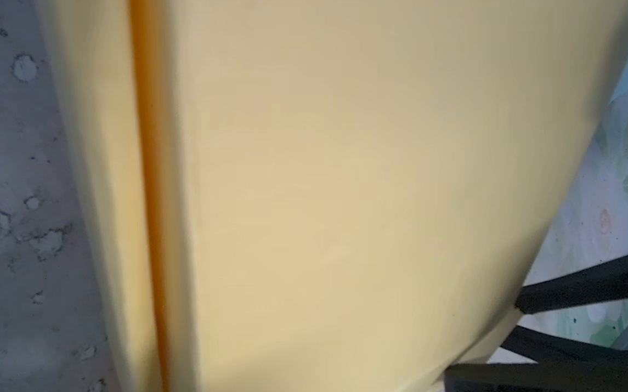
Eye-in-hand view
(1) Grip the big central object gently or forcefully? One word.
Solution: Gently
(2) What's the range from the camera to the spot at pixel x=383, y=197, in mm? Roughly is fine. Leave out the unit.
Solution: 72
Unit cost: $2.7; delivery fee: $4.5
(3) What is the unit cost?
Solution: The unit cost is $2.7.
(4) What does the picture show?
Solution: A close-up of a large, smooth pale yellow object with an orange-looking crease, with a speckled grey surface on the left and black gripper parts at the lower right.
